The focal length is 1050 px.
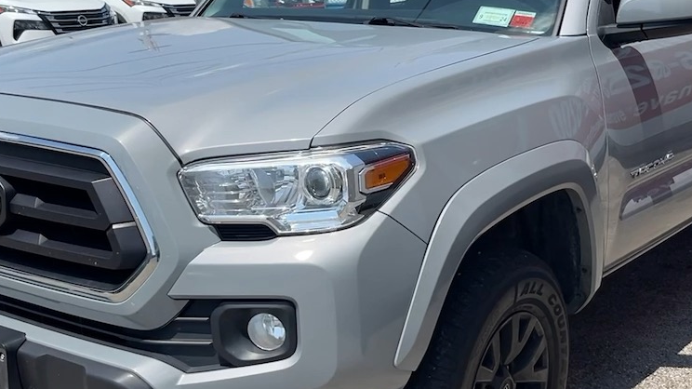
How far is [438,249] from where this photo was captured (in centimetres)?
257

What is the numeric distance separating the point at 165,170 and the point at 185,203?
0.09 metres

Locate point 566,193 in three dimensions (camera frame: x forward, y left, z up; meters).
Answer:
(3.25, -0.69, 0.00)

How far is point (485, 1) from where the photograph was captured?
368 centimetres

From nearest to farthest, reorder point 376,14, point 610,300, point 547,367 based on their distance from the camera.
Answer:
point 547,367 → point 376,14 → point 610,300

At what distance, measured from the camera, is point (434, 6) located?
12.3ft

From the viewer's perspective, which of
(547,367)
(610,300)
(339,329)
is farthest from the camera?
(610,300)

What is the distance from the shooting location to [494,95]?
297 centimetres

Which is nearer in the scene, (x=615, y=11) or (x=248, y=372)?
(x=248, y=372)

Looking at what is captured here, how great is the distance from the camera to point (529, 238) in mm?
3394

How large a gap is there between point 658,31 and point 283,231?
6.31 ft

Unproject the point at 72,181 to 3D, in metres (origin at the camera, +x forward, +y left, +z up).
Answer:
(2.53, 0.65, 0.03)

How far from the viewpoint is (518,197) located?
288cm

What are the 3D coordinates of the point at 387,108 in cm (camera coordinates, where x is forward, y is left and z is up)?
(262, -10, 21)

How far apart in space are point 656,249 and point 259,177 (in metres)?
4.06

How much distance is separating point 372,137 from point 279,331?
51cm

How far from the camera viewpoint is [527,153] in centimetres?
297

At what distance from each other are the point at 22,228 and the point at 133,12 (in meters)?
11.6

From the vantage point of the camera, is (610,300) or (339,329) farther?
(610,300)

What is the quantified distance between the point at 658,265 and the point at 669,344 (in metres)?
1.25

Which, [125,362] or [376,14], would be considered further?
[376,14]

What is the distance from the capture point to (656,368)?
13.8ft

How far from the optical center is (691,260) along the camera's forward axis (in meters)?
5.74
